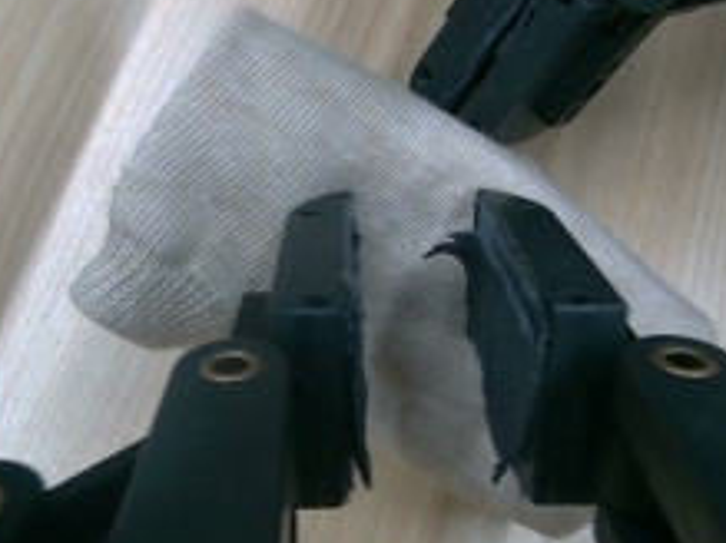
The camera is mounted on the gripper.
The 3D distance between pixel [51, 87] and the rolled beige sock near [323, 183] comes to 9.2cm.
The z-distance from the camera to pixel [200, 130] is 8.7cm.
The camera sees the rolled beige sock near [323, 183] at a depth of 9.0cm.
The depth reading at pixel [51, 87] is 15.2cm.
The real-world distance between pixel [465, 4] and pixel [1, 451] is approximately 11.6cm.
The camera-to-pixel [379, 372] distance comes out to 10.1cm.
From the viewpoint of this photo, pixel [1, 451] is 13.2cm away.
